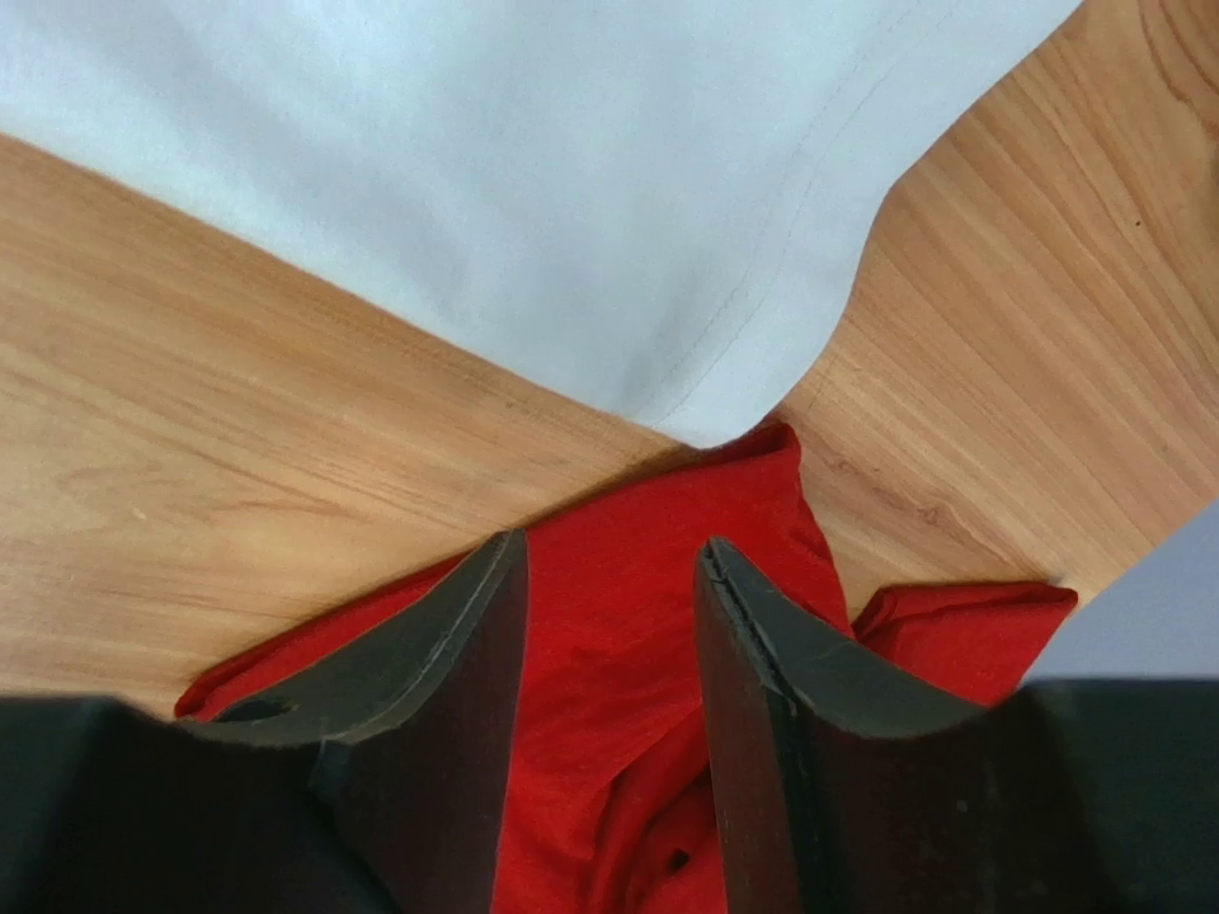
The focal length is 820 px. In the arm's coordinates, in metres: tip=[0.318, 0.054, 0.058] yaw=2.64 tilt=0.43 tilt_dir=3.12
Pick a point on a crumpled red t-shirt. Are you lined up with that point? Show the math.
Crumpled red t-shirt: at (650, 629)
Going straight down, the gripper lands at: (535, 416)
Offset right in the image: about 0.027 m
Offset up in the image: about -0.081 m
Image right, in the arm's axes = (cos(yaw), sin(yaw)) = (cos(2.64), sin(2.64)) = (-0.877, 0.481)
Image up, in the arm's axes = (-sin(yaw), cos(yaw)) = (-0.481, -0.877)
Move = offset right * image right + offset up * image up = 0.027 * (-0.877, 0.481) + (-0.081) * (-0.481, -0.877) = (0.015, 0.084) m
Target = tip + move = (0.318, 0.054) + (0.015, 0.084) = (0.333, 0.138) m
Distance to move = sqrt(0.015^2 + 0.084^2) = 0.085 m
Lined up (within 0.02 m)? 0.085 >= 0.02, so no
